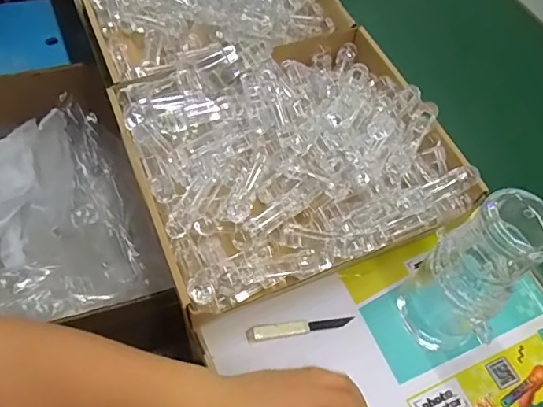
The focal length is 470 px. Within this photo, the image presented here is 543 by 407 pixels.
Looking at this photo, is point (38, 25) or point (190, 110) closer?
point (190, 110)

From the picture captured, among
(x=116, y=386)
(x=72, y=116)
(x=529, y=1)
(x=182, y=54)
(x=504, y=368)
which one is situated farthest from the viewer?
(x=529, y=1)

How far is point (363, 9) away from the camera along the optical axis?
117.8 cm

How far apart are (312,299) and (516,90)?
87.7 centimetres

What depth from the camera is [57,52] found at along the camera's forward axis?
102.5 cm

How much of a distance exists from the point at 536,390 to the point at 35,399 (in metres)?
0.416

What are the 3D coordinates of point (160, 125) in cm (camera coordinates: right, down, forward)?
(-11.5, -8.0, 49.0)

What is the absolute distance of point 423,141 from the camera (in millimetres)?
501

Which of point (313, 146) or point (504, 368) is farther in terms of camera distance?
point (313, 146)

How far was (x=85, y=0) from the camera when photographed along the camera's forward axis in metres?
0.642

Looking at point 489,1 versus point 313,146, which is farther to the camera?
point 489,1

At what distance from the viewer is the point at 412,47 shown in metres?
1.204

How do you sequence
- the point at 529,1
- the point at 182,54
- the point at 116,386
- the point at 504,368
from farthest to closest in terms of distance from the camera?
1. the point at 529,1
2. the point at 182,54
3. the point at 504,368
4. the point at 116,386

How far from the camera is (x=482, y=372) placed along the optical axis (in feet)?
1.394

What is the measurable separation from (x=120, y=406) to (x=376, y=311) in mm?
244

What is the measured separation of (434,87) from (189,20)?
85.2 centimetres

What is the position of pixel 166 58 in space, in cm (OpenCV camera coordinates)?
(-13.1, -18.1, 59.6)

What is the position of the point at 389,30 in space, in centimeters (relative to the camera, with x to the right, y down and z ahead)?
(29.7, -43.7, 119.6)

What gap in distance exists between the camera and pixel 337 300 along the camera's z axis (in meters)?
0.453

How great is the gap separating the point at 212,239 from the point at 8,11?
0.909 meters

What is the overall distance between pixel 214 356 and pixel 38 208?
346 millimetres

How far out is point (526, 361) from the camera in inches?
16.94

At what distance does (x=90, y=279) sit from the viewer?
2.223ft
